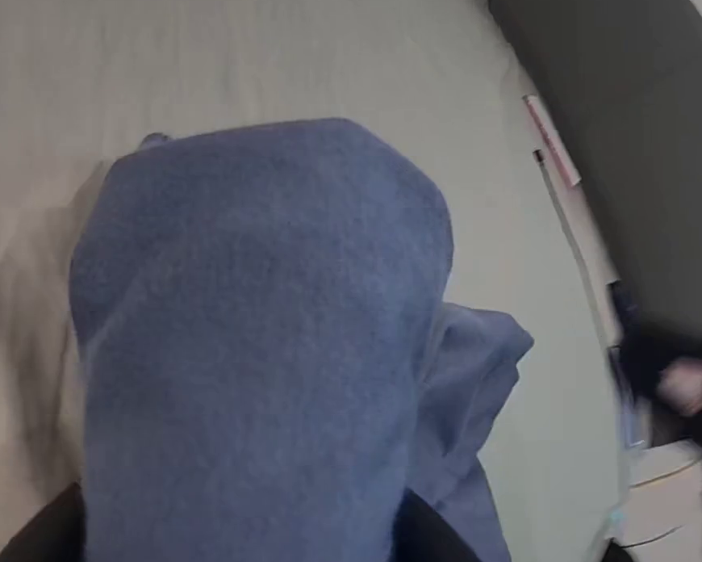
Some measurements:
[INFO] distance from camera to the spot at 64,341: 0.11 m
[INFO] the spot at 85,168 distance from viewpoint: 0.13 m
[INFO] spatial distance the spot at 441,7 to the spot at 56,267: 0.69 m
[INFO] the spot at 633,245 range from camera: 0.93 m
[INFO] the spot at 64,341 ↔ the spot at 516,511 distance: 0.30 m
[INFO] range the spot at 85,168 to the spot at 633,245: 1.08 m
